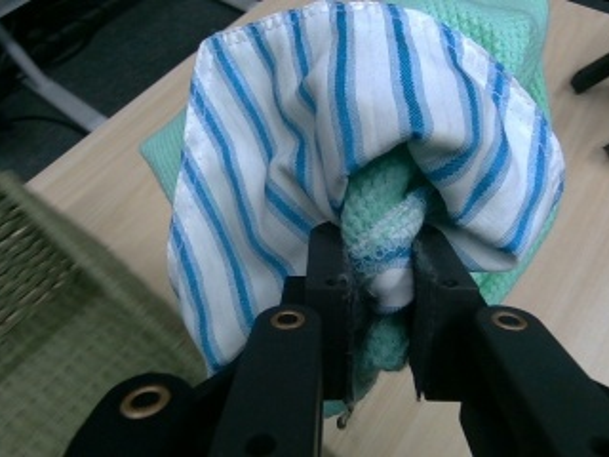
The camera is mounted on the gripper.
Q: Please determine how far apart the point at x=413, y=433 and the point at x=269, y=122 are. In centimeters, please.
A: From the point at x=413, y=433 to the point at x=269, y=122 it is 24.2 cm.
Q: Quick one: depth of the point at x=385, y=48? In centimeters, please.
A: In camera coordinates, the point at x=385, y=48 has a depth of 8.4 cm.
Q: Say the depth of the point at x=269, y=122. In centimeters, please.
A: Relative to the camera, the point at x=269, y=122 sits at a depth of 11.1 cm.
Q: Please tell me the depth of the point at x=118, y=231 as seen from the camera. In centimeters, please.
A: In this image, the depth of the point at x=118, y=231 is roughly 37.9 cm.
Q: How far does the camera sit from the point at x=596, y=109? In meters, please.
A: The range from the camera to the point at x=596, y=109 is 0.381 m.
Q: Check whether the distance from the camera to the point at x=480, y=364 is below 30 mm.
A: No
